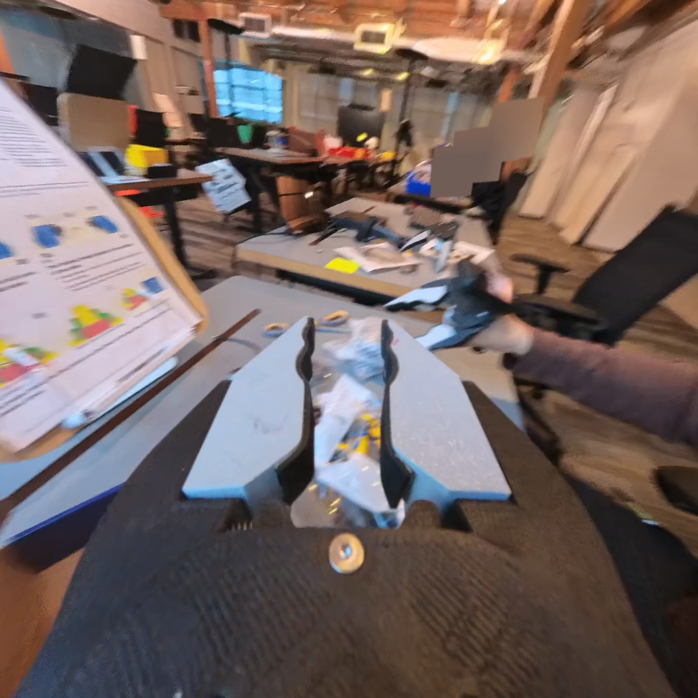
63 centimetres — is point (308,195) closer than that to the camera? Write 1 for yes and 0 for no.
0

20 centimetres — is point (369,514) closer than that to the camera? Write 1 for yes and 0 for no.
0

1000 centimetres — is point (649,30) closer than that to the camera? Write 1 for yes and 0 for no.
1

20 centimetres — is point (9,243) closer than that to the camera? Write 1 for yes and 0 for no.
0

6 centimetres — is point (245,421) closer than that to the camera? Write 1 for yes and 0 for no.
0

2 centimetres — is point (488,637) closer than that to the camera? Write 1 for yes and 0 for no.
0

